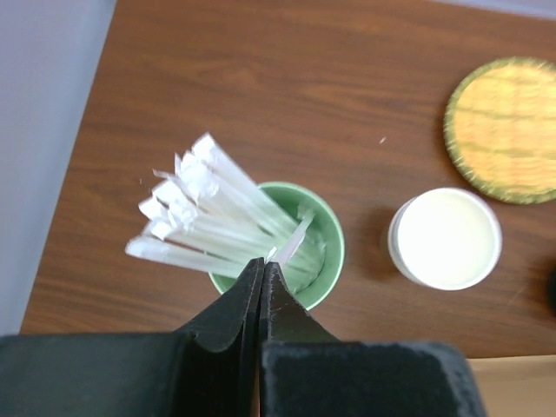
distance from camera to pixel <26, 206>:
41.7 centimeters
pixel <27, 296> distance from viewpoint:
41.9 centimeters
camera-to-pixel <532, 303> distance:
39.3 centimeters
